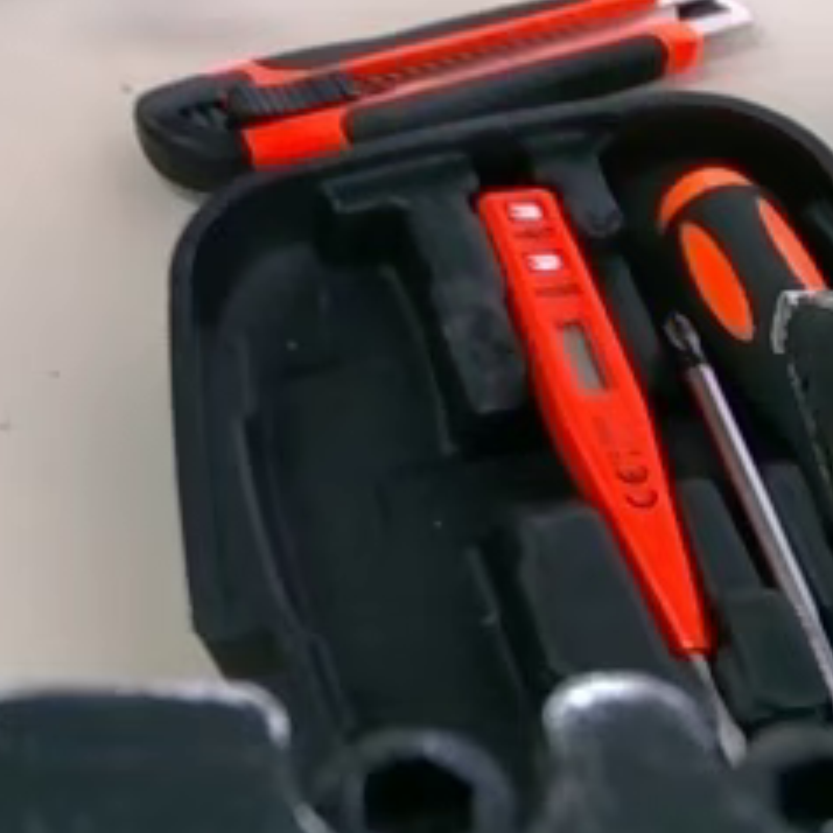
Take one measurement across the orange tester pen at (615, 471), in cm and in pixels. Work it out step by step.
Real size: about 1.6 cm
Edges: (578, 488), (659, 453)
Size in pixels = sqrt((659 - 578)^2 + (488 - 453)^2) = 88 px
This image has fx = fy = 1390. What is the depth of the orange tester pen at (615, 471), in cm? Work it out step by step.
Distance from the camera = focal length * real size / size in pixels = 1390 * 1.6 / 88 = 25.3 cm
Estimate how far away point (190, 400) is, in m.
0.25
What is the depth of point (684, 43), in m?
0.34
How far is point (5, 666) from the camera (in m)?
0.25
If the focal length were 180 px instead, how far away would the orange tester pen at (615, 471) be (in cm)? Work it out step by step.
Distance from the camera = focal length * real size / size in pixels = 180 * 1.6 / 88 = 3.3 cm
